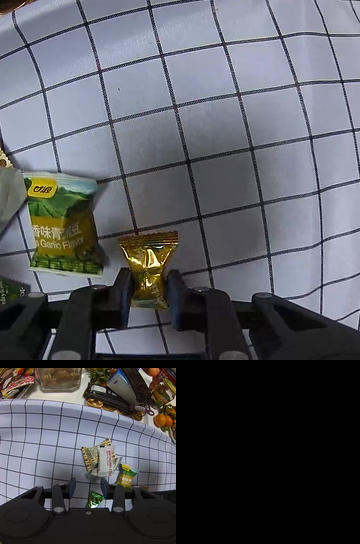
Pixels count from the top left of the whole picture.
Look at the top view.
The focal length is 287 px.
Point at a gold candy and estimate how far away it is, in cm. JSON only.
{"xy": [148, 266], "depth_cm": 13.4}
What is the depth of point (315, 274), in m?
0.172
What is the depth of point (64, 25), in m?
0.146
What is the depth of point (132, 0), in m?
0.141
